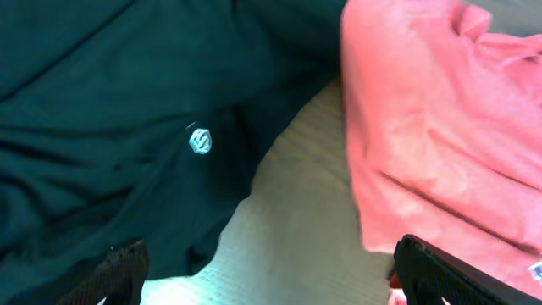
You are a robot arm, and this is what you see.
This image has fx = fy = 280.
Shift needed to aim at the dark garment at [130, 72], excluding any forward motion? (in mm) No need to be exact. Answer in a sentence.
The move is 127mm left and 29mm up.
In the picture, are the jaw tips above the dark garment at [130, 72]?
No.
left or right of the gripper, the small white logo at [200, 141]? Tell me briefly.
Left, I think.
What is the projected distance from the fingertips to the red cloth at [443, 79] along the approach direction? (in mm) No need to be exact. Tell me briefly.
Roughly 214mm.
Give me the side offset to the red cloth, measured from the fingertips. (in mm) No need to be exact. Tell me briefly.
175mm right, more or less.
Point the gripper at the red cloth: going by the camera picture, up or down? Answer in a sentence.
Move the hand up.
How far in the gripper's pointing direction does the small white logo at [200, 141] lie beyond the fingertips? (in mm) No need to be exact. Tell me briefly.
128mm forward.
